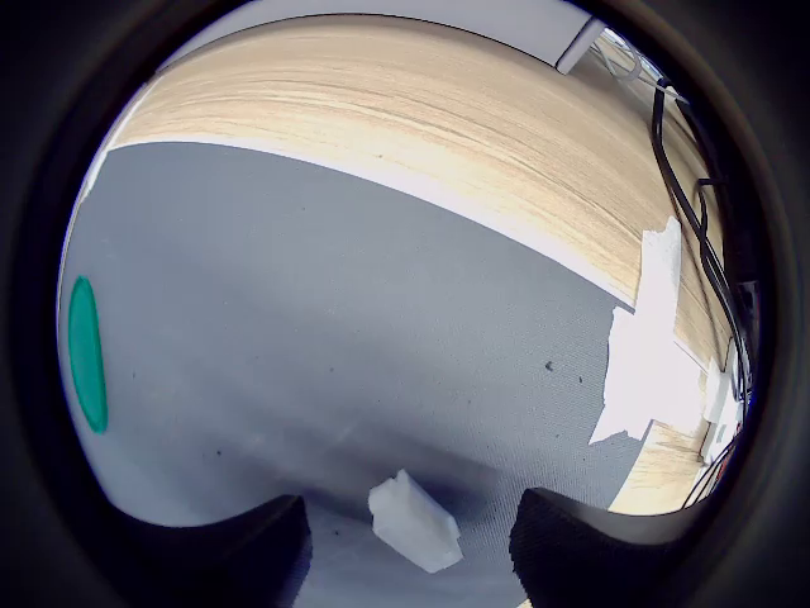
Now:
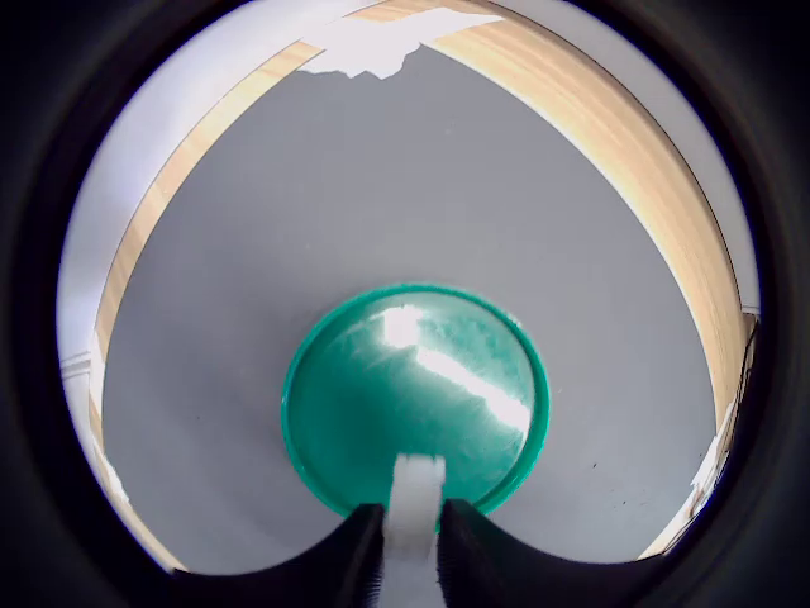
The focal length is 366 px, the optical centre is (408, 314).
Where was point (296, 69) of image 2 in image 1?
[81, 201]
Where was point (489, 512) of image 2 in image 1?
[105, 419]
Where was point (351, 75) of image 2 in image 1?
[87, 194]
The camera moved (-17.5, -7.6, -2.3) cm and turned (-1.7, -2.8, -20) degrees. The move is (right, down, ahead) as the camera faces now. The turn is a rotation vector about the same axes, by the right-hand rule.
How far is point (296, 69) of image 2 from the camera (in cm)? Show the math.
In image 1: (81, 201)
Lens distortion: too large to triangulate
Depth ≈ 11.0 cm
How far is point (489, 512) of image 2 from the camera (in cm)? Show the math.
In image 1: (105, 419)
Lens distortion: too large to triangulate
Depth ≈ 10.7 cm
